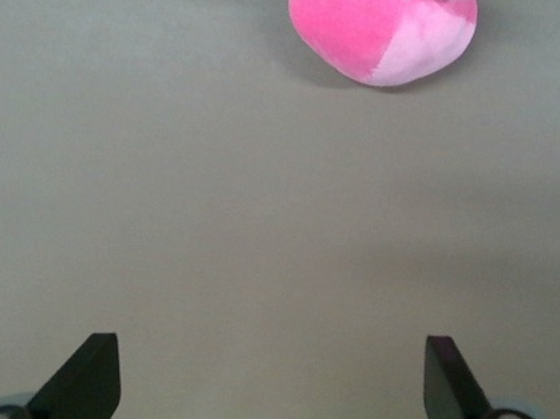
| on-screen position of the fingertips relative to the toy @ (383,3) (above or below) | below |
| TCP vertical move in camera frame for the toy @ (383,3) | up |
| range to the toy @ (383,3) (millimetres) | 438 |
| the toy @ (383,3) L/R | right |
